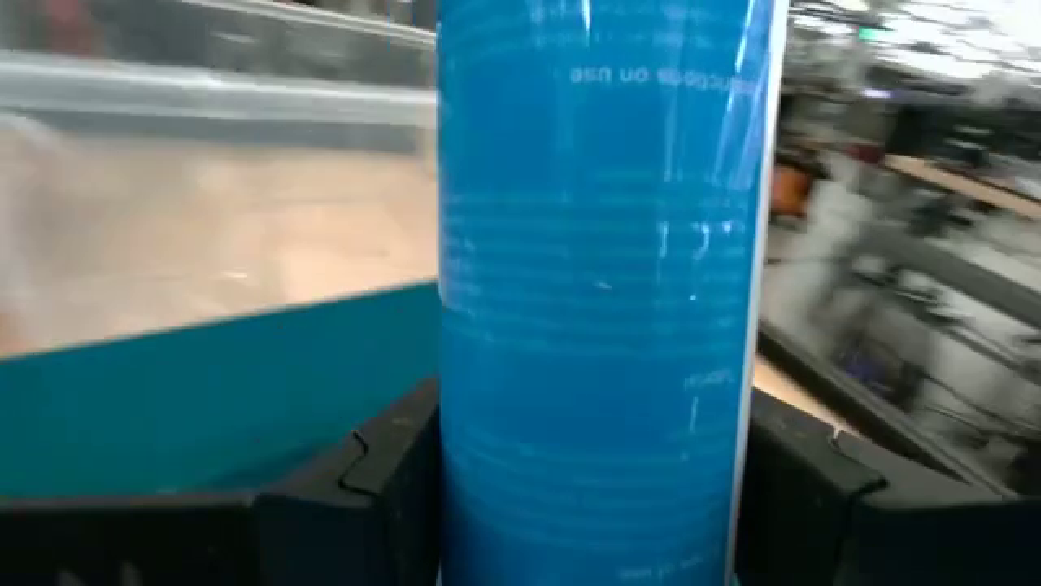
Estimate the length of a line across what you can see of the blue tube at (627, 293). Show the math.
Physical size ≈ 4.2 cm
Opposite edges: (441, 293), (757, 293)
Size in the image = 757 - 441 = 316 px
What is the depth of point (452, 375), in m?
0.073
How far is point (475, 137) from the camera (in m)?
0.065
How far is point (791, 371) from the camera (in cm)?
37.5
